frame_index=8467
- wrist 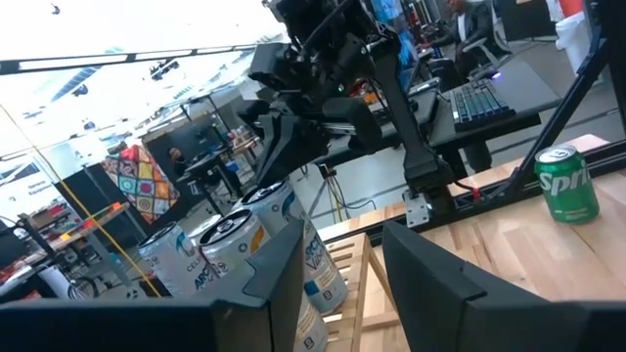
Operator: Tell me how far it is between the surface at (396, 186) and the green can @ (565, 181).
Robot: 2.32 metres.
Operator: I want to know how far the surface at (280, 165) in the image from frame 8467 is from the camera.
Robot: 0.33 metres.
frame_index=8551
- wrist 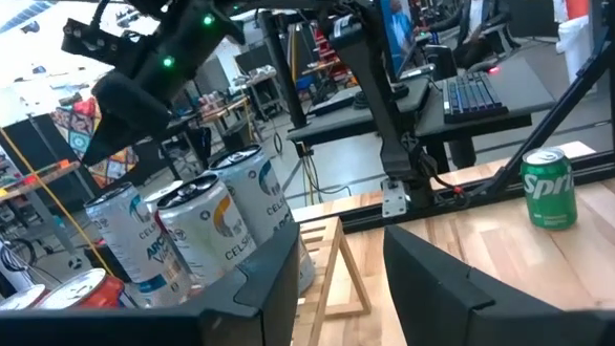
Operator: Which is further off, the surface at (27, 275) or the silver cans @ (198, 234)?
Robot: The surface at (27, 275).
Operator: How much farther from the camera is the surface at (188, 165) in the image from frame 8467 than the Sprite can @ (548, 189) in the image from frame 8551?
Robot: 4.06 metres.
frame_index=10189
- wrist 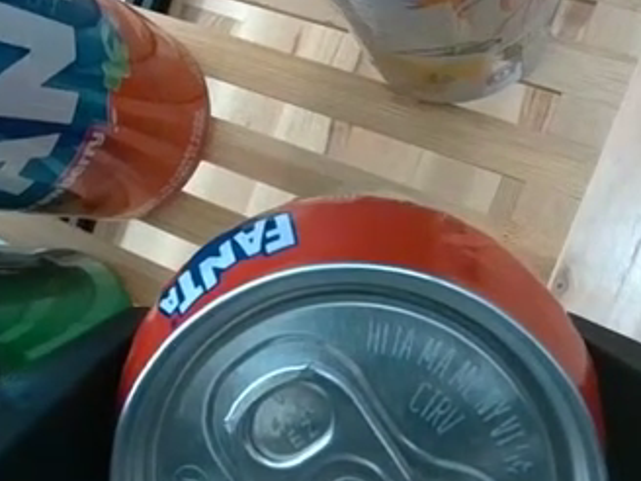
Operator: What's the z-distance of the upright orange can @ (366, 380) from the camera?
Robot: 0.07 metres.
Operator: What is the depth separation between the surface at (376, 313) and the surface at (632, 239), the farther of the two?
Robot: 0.25 metres.
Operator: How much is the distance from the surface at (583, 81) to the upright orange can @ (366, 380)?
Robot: 0.14 metres.
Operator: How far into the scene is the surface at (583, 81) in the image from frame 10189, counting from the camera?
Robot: 0.18 metres.
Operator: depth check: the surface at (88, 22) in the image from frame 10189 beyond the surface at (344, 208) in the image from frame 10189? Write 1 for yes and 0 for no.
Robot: 1
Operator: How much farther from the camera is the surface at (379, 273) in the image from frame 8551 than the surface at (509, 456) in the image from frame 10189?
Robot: 0.52 metres.
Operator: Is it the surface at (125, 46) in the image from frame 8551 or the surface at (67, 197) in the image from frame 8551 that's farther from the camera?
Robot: The surface at (67, 197) in the image from frame 8551.
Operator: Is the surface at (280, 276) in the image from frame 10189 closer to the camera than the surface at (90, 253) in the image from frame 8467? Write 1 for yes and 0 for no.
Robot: 1
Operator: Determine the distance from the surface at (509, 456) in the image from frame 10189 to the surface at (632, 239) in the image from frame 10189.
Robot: 0.29 metres.
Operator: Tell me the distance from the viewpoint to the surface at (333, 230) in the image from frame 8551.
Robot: 0.46 metres.
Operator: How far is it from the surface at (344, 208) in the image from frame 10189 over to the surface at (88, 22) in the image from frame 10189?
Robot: 0.09 metres.
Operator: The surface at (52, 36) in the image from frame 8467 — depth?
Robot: 3.29 metres.
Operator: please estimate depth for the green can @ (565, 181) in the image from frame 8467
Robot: 0.49 metres.
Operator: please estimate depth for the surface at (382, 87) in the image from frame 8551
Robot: 0.59 metres.
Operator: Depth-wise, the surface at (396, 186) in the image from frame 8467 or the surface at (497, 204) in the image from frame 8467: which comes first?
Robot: The surface at (497, 204) in the image from frame 8467.
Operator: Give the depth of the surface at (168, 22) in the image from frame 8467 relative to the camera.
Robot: 4.14 metres.
